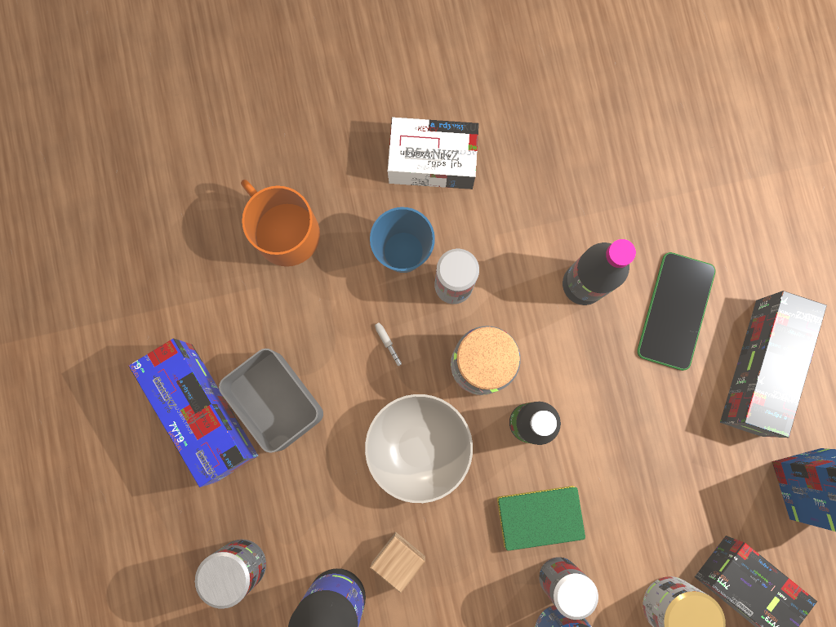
The estimated depth of the cup at pixel (402, 239) from the camera is 1219 mm.
The cube at pixel (397, 562) and the surface at (775, 338) sit about 558 mm from each other.
Looking at the surface at (229, 326) and the bottle at pixel (535, 423), the camera sits closer to the bottle at pixel (535, 423).
The z-distance from the camera to the box at pixel (433, 153) is 1171 mm.
The Euclidean distance from the bottle at pixel (535, 423) to the cup at pixel (402, 239) measures 332 mm.
From the lens, the surface at (324, 533) is about 1175 mm away.
